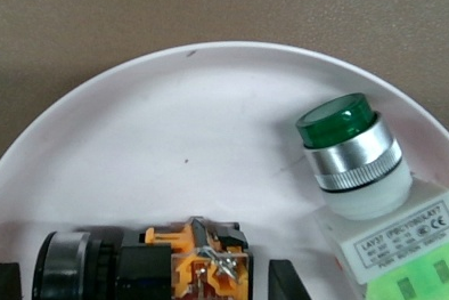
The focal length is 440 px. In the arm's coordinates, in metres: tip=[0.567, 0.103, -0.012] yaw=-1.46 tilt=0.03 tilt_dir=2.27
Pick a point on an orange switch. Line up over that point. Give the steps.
Orange switch: pixel (184, 297)
Spot straight below the gripper: (146, 273)
Gap right in the picture ≈ 0.014 m
Gap up in the picture ≈ 0.007 m (measured parallel to the ground, though from here the point appears below the landing spot)
Picture right, in the arm's axes = (cos(yaw), sin(yaw)) = (cos(-1.46), sin(-1.46)) = (0.111, -0.994)
Picture up, in the arm's axes = (-sin(yaw), cos(yaw)) = (0.994, 0.111)
Move = gap right × picture right + gap up × picture up = 0.014 × (0.111, -0.994) + 0.007 × (0.994, 0.111) = (0.009, -0.013) m
New position = tip + move = (0.567, 0.103) + (0.009, -0.013) = (0.576, 0.090) m
Distance to move = √(0.009² + (-0.013)²) = 0.016 m
Lined up already (within 0.02 m)? 0.016 < 0.02, so yes
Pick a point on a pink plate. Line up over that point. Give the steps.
Pink plate: pixel (184, 114)
Spot straight below the gripper: (146, 273)
Gap right in the picture ≈ 0.015 m
Gap up in the picture ≈ 0.060 m
Picture right, in the arm's axes = (cos(yaw), sin(yaw)) = (cos(-1.46), sin(-1.46)) = (0.111, -0.994)
Picture up, in the arm's axes = (-sin(yaw), cos(yaw)) = (0.994, 0.111)
Move = gap right × picture right + gap up × picture up = 0.015 × (0.111, -0.994) + 0.060 × (0.994, 0.111) = (0.061, -0.008) m
New position = tip + move = (0.567, 0.103) + (0.061, -0.008) = (0.628, 0.095) m
Distance to move = √(0.061² + (-0.008)²) = 0.062 m
Lined up already (within 0.02 m)? 0.062 ≥ 0.02, so no
